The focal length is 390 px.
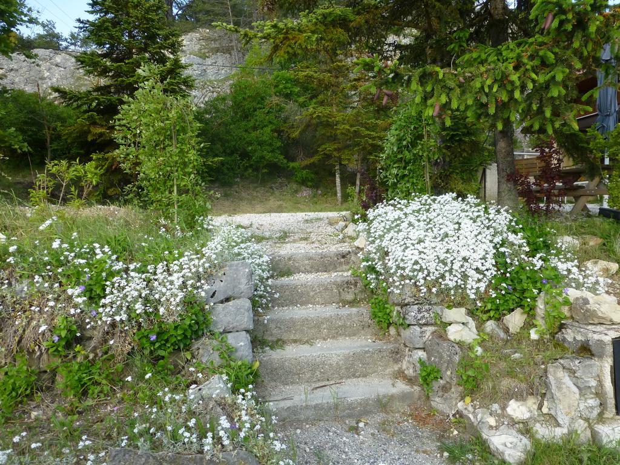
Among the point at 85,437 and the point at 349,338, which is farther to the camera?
the point at 349,338

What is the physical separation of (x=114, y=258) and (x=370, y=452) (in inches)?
98.0

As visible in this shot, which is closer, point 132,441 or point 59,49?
point 132,441

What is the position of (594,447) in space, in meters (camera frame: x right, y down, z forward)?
(1.86, 1.41, 2.54)

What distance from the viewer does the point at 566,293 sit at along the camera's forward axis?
3035 mm

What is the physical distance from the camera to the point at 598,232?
13.4 feet

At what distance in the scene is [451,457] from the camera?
2.69 metres

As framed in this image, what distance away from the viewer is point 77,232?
353 centimetres

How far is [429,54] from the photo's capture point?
17.9 ft

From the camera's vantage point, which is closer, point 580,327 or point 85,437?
point 85,437

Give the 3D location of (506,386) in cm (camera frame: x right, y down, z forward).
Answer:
(145, 114, 286)

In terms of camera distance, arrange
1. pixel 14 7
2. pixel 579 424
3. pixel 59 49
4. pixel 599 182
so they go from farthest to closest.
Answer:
pixel 59 49, pixel 14 7, pixel 599 182, pixel 579 424

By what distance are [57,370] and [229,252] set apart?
1.70 meters

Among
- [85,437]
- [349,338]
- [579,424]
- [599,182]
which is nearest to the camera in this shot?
[85,437]

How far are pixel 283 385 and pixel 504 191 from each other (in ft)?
11.8

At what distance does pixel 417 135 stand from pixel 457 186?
3.68 feet

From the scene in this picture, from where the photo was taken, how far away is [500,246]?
3.68m

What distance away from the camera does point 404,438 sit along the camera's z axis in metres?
2.91

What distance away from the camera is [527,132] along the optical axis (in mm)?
5273

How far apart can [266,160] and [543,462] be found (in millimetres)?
14360

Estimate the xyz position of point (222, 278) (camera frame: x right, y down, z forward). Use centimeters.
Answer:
(-78, 41, 346)

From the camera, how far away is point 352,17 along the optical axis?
15.1 feet

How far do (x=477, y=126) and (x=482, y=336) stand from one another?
344 cm
